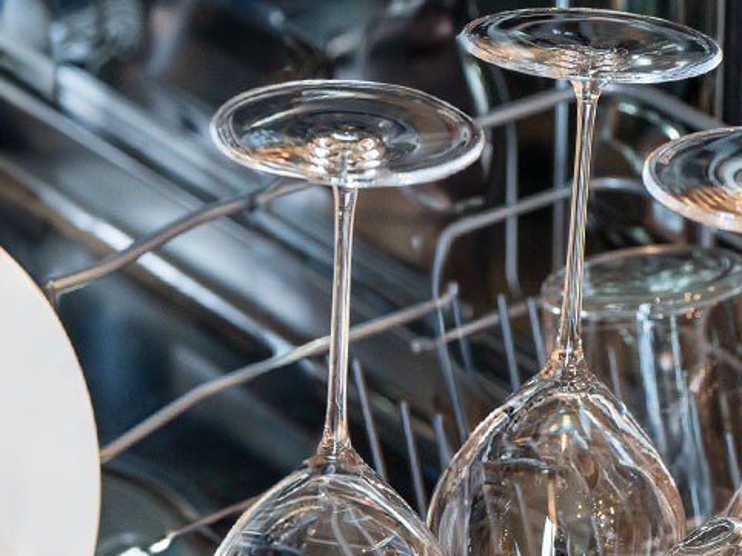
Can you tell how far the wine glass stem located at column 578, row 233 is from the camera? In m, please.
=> 0.814m
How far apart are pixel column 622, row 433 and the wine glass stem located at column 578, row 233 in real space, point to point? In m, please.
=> 0.061m
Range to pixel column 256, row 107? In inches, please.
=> 30.7in
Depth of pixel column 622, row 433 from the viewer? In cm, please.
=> 83.3cm
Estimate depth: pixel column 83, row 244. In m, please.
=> 0.968m
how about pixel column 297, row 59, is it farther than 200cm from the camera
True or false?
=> false
